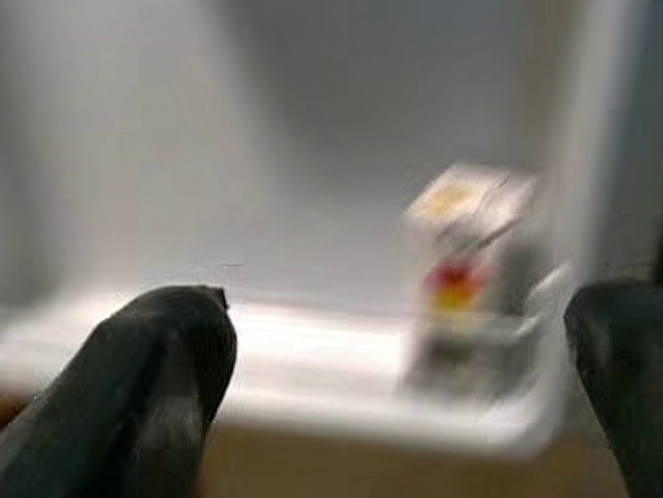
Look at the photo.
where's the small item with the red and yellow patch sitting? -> It's in a corner of the white bin.
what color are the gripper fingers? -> black
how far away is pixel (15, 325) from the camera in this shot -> About 14.0 in
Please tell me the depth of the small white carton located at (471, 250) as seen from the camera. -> About 9.0 in
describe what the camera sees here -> A motion-blurred view between two dark gripper fingers of a white bin with a small whitish boxy item, marked with red and yellow, in its corner.
